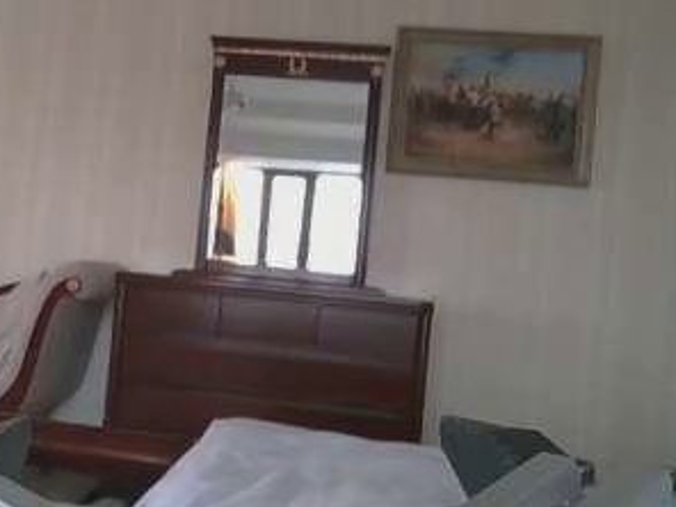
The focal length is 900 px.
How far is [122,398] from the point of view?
10.314 feet

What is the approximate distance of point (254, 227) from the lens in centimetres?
356.8

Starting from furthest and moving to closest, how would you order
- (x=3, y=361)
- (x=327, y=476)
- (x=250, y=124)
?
(x=250, y=124)
(x=3, y=361)
(x=327, y=476)

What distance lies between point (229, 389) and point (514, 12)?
183.5 cm

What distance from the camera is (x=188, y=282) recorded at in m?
3.164

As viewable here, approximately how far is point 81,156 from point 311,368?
130.9 cm

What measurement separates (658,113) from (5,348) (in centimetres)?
258.1

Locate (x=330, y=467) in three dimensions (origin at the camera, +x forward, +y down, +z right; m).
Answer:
(1.468, 0.341, -0.018)

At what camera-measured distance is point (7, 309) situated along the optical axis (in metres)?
3.198

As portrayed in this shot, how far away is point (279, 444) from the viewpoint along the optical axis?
1.596 metres

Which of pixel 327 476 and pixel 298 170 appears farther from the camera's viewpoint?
pixel 298 170

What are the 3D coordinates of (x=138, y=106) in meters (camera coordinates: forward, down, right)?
(3.587, -0.603, -0.817)

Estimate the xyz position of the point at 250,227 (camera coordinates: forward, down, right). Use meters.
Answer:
(3.567, -0.106, -0.356)

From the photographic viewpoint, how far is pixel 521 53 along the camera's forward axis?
362.9cm

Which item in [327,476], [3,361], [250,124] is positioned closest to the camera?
[327,476]

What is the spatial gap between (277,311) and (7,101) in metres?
1.476

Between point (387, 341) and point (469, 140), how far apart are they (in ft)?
3.042

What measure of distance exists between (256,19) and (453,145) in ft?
3.040

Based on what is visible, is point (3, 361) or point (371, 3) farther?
point (371, 3)

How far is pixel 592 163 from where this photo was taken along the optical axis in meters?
3.631

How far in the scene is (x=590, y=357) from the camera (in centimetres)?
361.3

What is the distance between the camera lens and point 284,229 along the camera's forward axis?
357.4 cm
